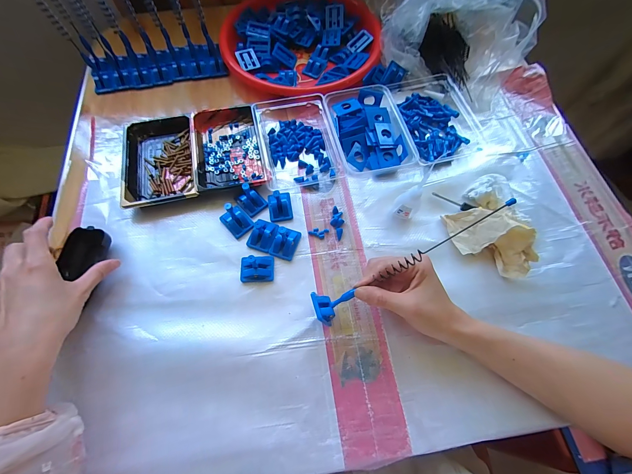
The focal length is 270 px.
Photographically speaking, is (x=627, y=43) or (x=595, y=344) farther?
(x=627, y=43)

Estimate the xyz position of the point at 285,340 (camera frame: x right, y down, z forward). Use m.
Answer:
(-0.038, 0.127, 0.338)

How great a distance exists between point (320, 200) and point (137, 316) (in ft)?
0.96

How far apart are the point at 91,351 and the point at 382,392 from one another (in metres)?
0.35

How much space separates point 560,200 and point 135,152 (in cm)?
68.2

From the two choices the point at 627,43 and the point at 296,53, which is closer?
the point at 296,53

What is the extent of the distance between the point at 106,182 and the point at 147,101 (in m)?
0.17

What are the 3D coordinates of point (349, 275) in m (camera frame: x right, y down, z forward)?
(0.045, 0.052, 0.370)

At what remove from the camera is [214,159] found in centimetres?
44.2

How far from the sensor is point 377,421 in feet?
1.00

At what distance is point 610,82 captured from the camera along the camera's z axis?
3.514 ft

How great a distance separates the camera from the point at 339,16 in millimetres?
545

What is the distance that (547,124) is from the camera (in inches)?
18.84

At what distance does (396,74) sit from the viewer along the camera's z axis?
496mm

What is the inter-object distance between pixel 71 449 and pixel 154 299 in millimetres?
159

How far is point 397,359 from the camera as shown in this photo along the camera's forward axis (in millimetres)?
332

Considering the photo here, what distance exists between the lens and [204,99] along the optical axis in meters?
0.51

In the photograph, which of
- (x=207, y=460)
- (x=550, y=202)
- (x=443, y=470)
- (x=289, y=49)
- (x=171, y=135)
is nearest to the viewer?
(x=207, y=460)

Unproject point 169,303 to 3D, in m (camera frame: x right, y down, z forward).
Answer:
(-0.193, 0.088, 0.362)

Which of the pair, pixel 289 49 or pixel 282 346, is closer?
pixel 282 346

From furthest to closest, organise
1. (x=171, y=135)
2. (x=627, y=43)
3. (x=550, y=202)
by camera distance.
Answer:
(x=627, y=43)
(x=171, y=135)
(x=550, y=202)

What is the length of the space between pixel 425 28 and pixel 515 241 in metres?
0.39

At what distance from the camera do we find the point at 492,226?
36.1 centimetres
